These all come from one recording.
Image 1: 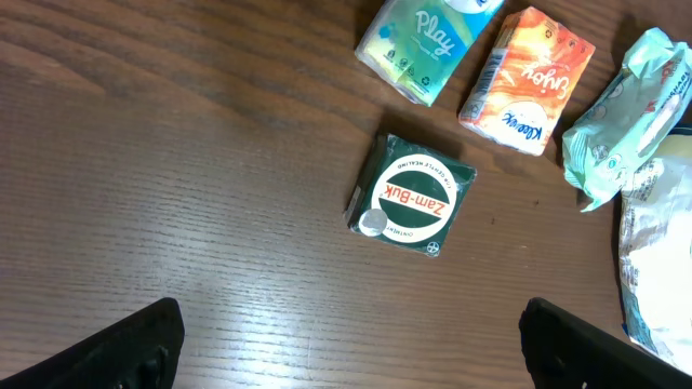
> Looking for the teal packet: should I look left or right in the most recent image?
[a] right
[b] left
[a]
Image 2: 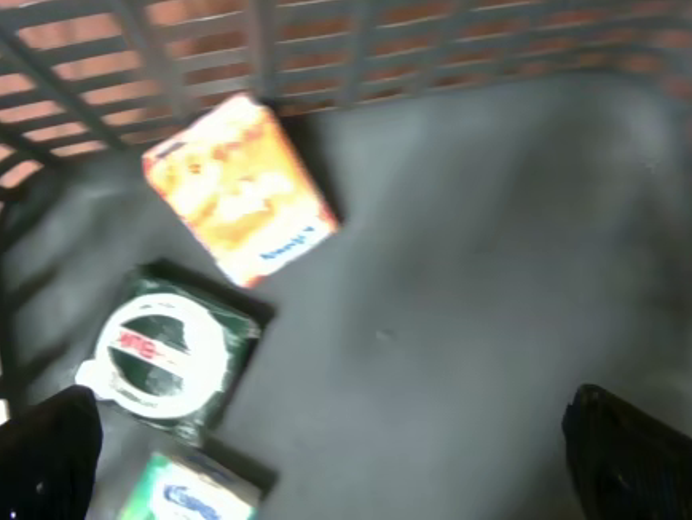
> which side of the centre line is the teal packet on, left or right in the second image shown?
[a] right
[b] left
[b]
